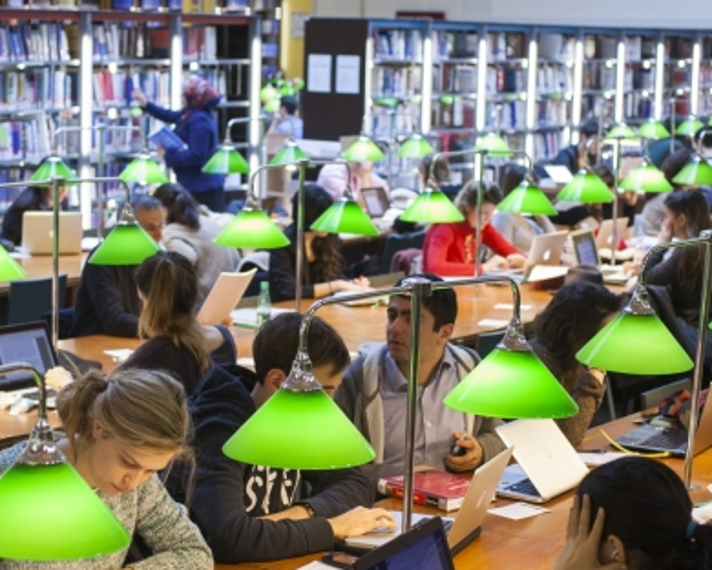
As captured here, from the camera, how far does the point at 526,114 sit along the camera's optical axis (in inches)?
565

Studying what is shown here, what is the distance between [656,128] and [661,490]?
31.4 feet

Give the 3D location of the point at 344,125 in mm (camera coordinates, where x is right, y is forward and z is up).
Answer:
(-102, 12516, 1364)

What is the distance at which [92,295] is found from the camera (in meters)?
6.16

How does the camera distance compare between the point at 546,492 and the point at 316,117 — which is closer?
the point at 546,492

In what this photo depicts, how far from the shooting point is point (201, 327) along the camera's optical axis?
501cm

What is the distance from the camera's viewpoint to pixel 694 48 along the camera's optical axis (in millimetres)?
16311

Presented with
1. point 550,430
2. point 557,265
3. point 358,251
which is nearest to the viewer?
point 550,430

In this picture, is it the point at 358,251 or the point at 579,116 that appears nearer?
the point at 358,251

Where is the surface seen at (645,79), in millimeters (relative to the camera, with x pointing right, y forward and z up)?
(3152, 16029, 2237)

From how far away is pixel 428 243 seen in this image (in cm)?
800

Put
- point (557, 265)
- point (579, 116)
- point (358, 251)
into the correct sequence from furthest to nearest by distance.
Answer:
point (579, 116) → point (358, 251) → point (557, 265)

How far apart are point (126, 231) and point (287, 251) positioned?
2156 millimetres

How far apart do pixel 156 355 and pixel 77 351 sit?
1214 mm

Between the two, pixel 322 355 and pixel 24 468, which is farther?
pixel 322 355

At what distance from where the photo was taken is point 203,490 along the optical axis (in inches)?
136

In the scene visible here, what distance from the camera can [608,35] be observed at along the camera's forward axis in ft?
50.6

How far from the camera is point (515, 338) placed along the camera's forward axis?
3.06m

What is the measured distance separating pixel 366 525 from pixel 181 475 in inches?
20.9

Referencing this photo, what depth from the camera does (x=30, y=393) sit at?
492cm

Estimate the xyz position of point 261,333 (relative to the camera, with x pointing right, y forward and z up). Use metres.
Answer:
(-0.23, 3.63, -0.12)

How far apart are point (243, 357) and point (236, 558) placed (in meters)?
2.36

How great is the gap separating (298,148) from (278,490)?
23.9 ft
